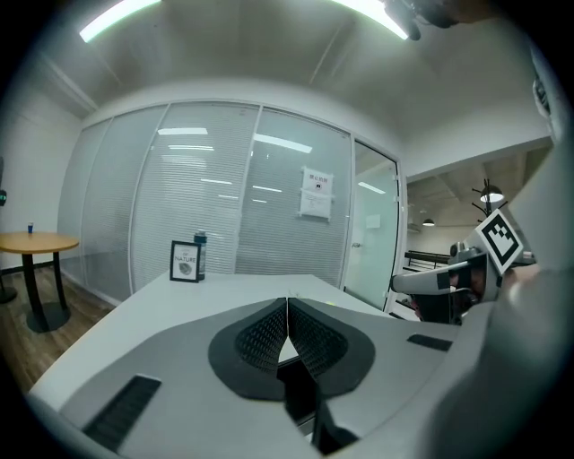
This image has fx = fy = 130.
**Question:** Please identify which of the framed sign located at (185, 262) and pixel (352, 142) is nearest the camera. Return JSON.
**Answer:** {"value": "framed sign located at (185, 262)"}

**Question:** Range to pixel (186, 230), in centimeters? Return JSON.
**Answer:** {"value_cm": 101.2}

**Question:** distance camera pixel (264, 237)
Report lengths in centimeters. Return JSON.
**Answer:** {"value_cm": 117.4}

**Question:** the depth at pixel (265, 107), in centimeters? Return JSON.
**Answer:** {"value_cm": 118.1}

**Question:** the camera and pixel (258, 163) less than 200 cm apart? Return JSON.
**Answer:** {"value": true}

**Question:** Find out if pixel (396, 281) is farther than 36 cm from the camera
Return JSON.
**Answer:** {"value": false}

